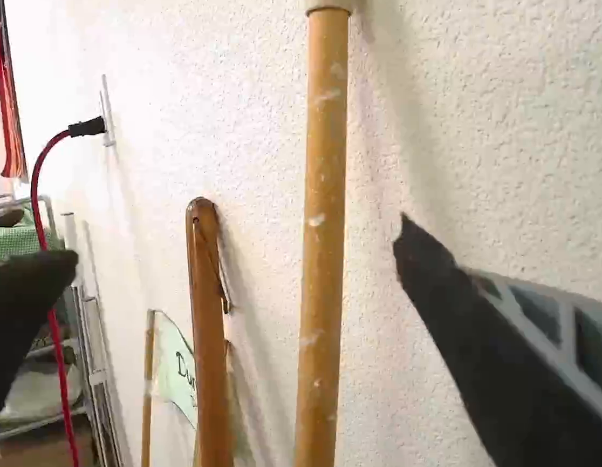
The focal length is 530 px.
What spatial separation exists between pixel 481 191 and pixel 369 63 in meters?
0.10

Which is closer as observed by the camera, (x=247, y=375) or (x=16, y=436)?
(x=247, y=375)

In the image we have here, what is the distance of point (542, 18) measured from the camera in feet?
0.76

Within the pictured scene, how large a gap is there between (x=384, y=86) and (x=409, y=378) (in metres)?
0.19

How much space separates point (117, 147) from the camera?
2.598 feet

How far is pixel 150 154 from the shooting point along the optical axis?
0.68 m

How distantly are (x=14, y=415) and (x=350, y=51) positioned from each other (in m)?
1.23

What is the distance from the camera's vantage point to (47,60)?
3.689 ft

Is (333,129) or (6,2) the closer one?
(333,129)

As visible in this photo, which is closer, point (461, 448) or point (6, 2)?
point (461, 448)

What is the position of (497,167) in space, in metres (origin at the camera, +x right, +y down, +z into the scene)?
(0.102, -0.032, 0.275)

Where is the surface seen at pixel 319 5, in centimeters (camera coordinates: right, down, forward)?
(1.4, -13.2, 29.4)

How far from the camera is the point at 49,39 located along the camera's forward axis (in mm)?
1068

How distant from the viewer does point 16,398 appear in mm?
1213

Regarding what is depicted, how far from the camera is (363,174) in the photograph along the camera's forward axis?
1.173 feet

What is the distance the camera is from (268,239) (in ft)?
1.57

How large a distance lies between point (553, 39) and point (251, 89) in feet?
0.88

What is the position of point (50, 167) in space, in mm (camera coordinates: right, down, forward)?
(-665, -158, 1325)

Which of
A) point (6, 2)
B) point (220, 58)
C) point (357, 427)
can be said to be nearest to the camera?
point (357, 427)

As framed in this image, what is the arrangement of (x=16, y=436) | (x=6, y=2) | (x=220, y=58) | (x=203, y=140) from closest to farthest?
(x=220, y=58), (x=203, y=140), (x=16, y=436), (x=6, y=2)

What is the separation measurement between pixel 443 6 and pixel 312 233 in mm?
145

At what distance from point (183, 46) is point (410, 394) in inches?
15.43

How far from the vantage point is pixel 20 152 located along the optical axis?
1.75m
